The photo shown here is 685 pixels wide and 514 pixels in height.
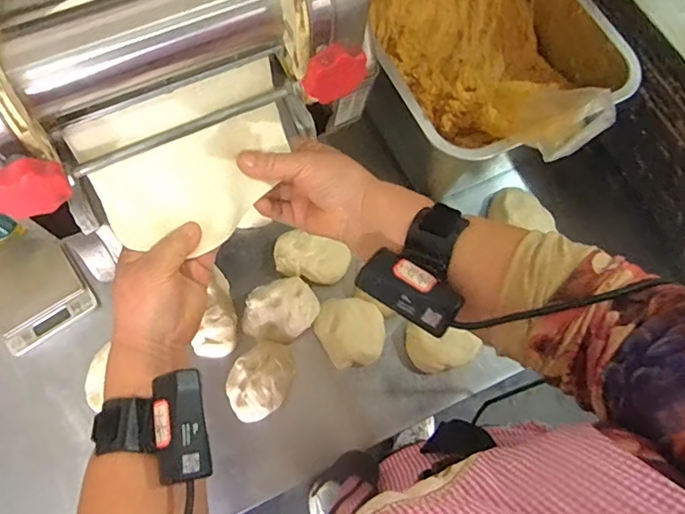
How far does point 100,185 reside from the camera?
1.272 feet

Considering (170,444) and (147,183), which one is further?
(147,183)

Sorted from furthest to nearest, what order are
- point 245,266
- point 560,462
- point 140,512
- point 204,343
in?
point 245,266 > point 204,343 > point 140,512 > point 560,462

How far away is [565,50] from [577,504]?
0.560m

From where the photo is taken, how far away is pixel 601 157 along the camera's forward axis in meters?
0.697

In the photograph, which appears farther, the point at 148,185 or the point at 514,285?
the point at 148,185

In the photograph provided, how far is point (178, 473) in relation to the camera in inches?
12.89

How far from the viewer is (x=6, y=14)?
1.131 feet

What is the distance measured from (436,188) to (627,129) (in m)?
0.242

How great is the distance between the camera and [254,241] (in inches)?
24.99

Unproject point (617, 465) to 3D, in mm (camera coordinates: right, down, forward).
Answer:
(137, 104, 267)

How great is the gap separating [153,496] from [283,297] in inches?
10.63

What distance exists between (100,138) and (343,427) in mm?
697

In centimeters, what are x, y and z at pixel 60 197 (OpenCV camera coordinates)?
(-17.8, -3.8, 31.7)

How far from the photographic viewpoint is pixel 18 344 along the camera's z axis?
556mm

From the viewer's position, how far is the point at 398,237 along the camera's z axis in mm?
391

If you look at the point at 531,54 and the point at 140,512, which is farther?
the point at 531,54

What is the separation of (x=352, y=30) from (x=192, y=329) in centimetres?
25.7

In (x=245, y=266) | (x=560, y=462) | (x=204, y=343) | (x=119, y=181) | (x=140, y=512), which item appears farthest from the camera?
(x=245, y=266)

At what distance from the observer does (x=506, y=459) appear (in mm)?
319

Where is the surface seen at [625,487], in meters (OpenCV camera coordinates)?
(0.134, 0.109, 0.254)

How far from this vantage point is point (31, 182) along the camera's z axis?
11.46 inches

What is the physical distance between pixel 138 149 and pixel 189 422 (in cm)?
20.3
